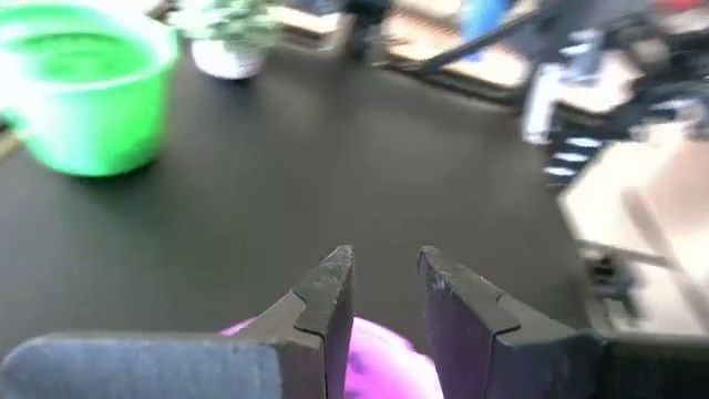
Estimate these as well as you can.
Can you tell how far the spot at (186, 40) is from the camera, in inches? 24.8 in
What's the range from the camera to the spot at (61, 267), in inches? 12.6 in
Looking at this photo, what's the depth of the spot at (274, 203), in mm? 429 mm
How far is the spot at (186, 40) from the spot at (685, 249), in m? 2.573 m
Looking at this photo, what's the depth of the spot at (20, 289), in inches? 11.8 in
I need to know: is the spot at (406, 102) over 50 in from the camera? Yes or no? no
